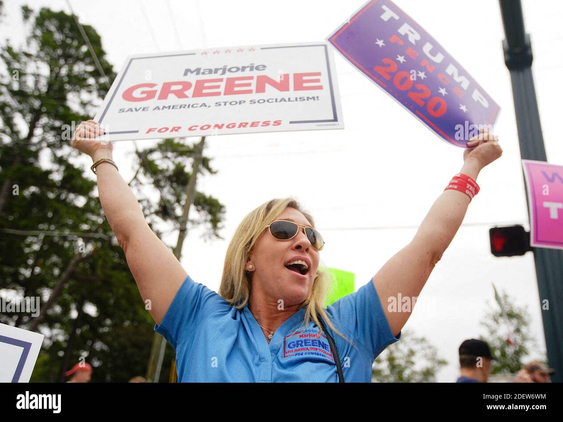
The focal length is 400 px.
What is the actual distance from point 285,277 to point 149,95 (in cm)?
100

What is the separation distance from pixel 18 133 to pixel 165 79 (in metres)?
11.3

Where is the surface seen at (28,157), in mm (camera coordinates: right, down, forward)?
(-6977, -1481, 11145)

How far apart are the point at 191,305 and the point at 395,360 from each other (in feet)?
80.3

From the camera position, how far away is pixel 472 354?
115 inches

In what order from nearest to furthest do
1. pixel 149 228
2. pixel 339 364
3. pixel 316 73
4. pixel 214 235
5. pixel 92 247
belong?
pixel 339 364, pixel 149 228, pixel 316 73, pixel 214 235, pixel 92 247

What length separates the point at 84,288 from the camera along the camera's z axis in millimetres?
14339

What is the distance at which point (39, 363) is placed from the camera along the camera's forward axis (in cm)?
2257

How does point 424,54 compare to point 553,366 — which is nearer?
point 424,54

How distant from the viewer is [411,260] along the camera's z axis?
1.26 metres

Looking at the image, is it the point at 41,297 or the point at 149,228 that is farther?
the point at 41,297

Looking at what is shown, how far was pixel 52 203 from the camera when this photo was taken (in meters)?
12.0

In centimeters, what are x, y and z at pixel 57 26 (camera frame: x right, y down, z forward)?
(-530, -437, 954)

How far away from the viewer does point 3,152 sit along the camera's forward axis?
37.5ft

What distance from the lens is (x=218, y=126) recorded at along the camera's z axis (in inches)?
62.9

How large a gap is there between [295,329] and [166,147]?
33.1ft

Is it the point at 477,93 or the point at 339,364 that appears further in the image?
the point at 477,93

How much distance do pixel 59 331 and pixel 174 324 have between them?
68.1 ft

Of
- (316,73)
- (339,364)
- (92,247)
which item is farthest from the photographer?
(92,247)

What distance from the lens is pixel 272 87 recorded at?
1700 millimetres

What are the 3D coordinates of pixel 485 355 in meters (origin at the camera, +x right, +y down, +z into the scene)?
(1.50, 1.06, 2.97)

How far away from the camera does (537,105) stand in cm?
300

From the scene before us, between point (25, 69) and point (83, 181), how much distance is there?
3.30m
